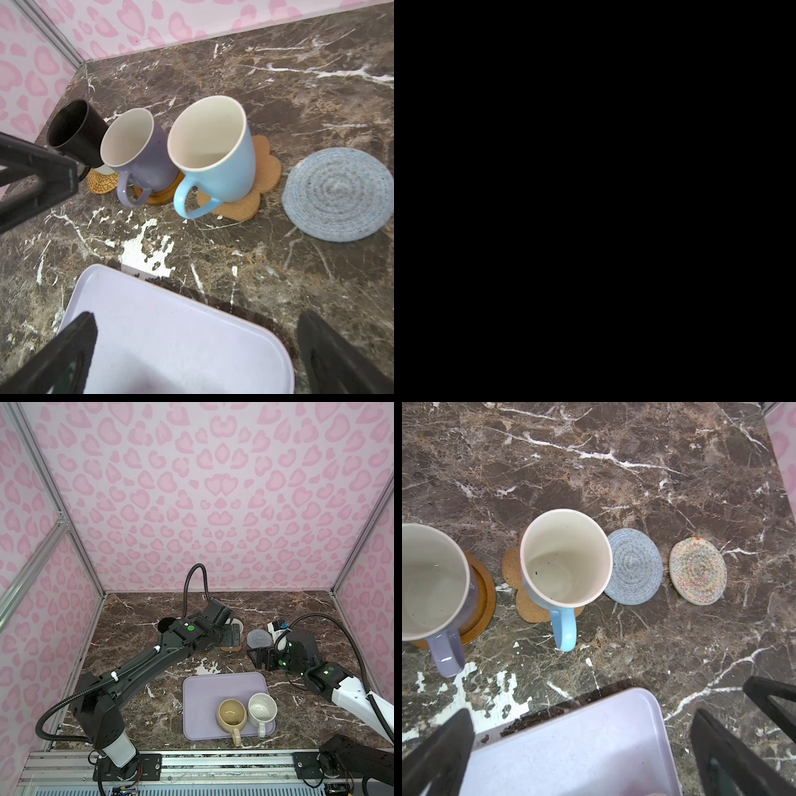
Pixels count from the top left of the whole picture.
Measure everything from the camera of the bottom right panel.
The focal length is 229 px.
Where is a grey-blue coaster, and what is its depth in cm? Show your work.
Pixel: (635, 566)
Edge pixels: (631, 604), (637, 530)
Span in pixels = √((637 - 631)² + (604 - 530)²) = 74 px
Real span ≈ 10.7 cm
Distance from the camera = focal length · real span / span in pixels = 229 · 10.7 / 74 = 33.1 cm
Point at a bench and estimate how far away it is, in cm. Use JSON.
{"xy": [615, 457], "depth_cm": 36.6}
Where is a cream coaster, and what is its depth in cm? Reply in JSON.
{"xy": [697, 574], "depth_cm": 36.2}
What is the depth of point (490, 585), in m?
0.27
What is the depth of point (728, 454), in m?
0.44
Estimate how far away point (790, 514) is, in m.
0.46
